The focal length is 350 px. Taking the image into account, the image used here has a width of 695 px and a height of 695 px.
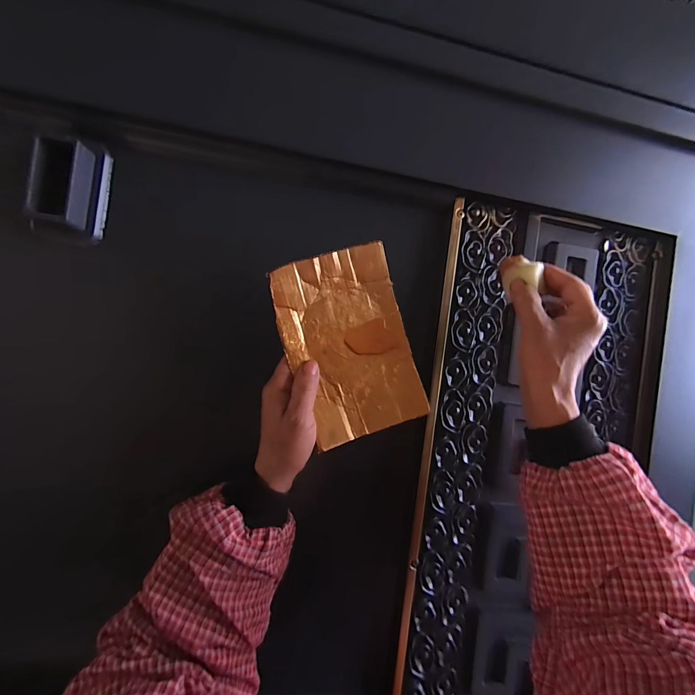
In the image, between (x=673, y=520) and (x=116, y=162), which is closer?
(x=673, y=520)

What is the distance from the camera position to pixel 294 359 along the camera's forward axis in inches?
12.42

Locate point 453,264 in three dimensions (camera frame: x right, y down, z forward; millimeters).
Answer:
(114, -89, 374)

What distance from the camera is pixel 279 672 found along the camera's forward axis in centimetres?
64.4

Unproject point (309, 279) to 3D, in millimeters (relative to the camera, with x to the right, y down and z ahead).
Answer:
(-34, -61, 312)

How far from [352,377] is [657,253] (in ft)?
1.30

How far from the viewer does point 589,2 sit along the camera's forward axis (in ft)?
1.36

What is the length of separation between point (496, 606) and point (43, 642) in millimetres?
528

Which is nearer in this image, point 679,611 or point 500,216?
point 679,611

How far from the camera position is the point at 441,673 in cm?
37.1

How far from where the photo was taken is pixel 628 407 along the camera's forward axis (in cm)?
40.7

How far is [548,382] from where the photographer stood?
11.57 inches

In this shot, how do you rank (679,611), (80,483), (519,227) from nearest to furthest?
(679,611) → (519,227) → (80,483)

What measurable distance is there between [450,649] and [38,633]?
0.47 meters

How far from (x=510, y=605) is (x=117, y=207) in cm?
59.6

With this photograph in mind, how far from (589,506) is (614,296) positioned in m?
0.26

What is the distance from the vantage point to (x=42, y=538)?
0.39 metres

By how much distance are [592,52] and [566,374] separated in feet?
1.48

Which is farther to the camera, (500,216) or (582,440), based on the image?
(500,216)

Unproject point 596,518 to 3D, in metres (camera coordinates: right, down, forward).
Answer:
(0.194, 0.134, 0.271)

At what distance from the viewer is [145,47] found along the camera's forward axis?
338 mm

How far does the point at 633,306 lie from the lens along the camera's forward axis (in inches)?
16.08

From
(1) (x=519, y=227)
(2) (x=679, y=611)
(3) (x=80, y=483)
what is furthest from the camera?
(3) (x=80, y=483)
